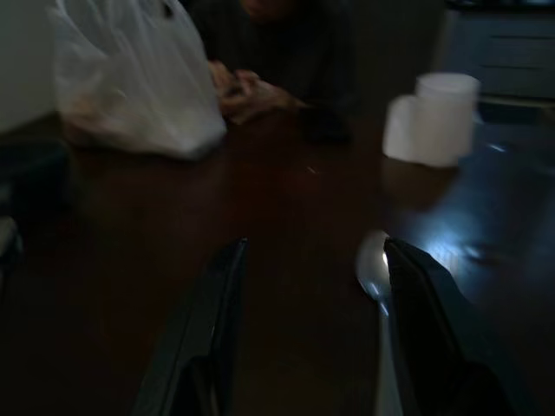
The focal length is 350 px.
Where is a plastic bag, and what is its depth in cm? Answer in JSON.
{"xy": [129, 78], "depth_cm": 45.1}
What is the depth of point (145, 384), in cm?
6.1
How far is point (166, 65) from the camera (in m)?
0.449
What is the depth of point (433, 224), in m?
0.375
